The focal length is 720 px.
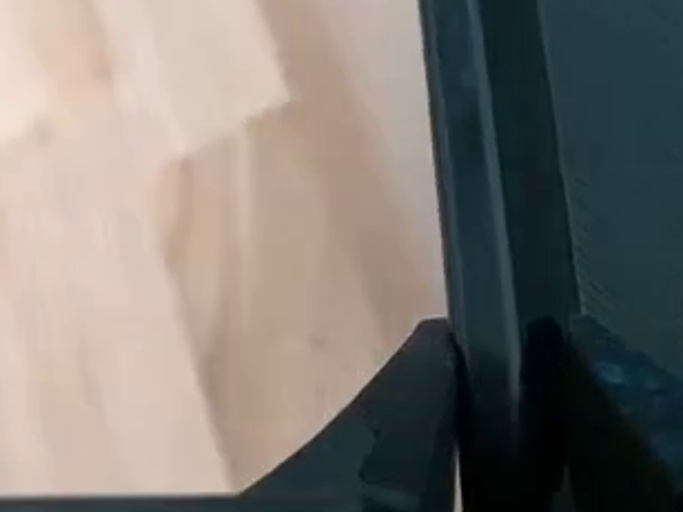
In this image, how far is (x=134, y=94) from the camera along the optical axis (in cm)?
20.9

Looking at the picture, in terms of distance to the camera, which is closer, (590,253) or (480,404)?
(480,404)

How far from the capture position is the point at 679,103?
13.2 centimetres

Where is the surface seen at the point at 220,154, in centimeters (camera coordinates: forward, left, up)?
(19.2, 3.1, 2.7)

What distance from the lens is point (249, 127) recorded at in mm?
190

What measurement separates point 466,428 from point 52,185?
164mm

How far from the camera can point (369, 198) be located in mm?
171

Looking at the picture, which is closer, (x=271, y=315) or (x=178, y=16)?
(x=271, y=315)

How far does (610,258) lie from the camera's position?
128mm

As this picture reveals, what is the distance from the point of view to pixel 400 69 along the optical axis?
17.4 cm

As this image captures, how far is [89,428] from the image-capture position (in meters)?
0.189

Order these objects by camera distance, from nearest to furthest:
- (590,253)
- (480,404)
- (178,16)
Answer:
(480,404) → (590,253) → (178,16)

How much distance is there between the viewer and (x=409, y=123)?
170 mm

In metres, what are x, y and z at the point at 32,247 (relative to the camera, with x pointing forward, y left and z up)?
(0.211, 0.084, 0.003)

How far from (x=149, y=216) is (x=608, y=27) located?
124 millimetres

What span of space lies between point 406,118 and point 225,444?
87mm

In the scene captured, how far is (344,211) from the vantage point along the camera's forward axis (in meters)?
0.172

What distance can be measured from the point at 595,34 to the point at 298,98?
7.8 cm

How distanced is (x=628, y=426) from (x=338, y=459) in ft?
0.095

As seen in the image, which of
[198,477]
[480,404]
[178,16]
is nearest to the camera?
[480,404]

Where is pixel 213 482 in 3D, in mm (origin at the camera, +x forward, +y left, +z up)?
(172, 28, -51)

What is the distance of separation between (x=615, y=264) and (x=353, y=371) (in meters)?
0.064

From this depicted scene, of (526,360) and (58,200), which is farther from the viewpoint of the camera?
(58,200)
